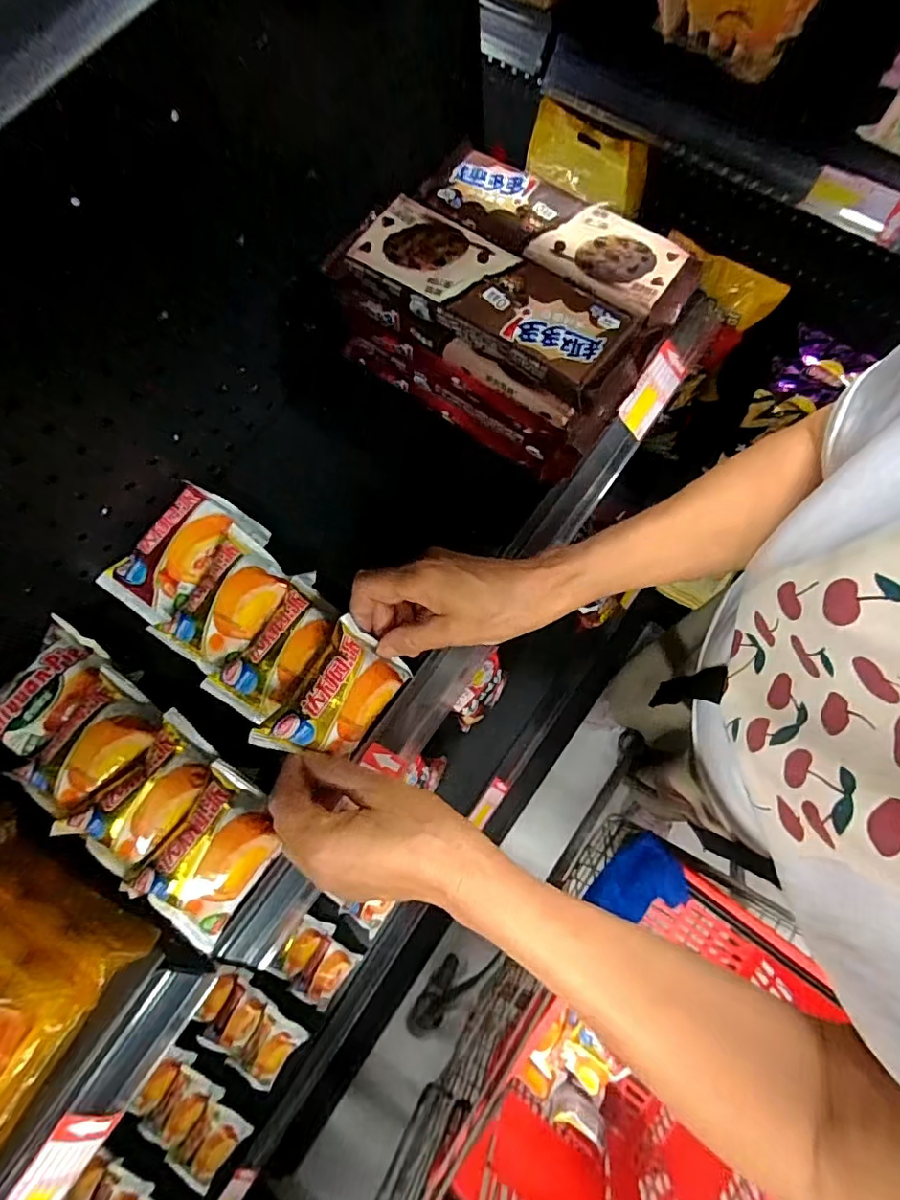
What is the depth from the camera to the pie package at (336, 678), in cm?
38.0
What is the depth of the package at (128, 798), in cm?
37.6
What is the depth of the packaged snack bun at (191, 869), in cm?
37.4
